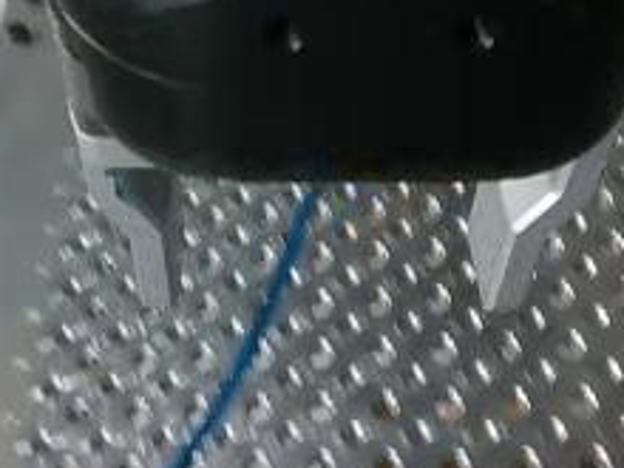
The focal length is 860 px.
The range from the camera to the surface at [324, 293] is 30.1 cm.
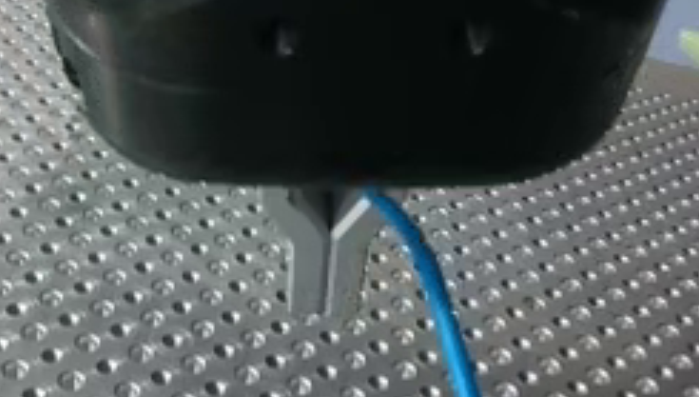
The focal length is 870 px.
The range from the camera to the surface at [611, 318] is 40.3 cm.
